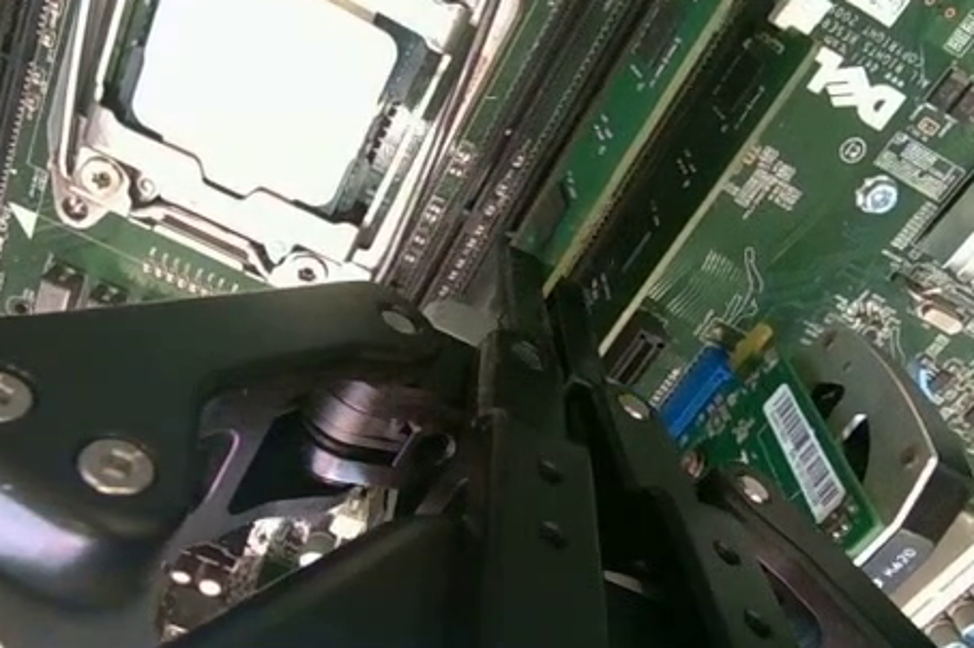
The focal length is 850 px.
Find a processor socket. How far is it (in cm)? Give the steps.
Location: (290, 61)
Opposite edges: (80, 16), (474, 99)
Size in the image = √((474 - 80)² + (99 - 16)²) = 403 px
Actual size ≈ 7.7 cm
Distance = focal length · actual size / size in the image = 850 · 7.7 / 403 = 16.2 cm
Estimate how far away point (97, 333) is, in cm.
8.7
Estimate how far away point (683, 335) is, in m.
0.194
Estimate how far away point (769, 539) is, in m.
0.114
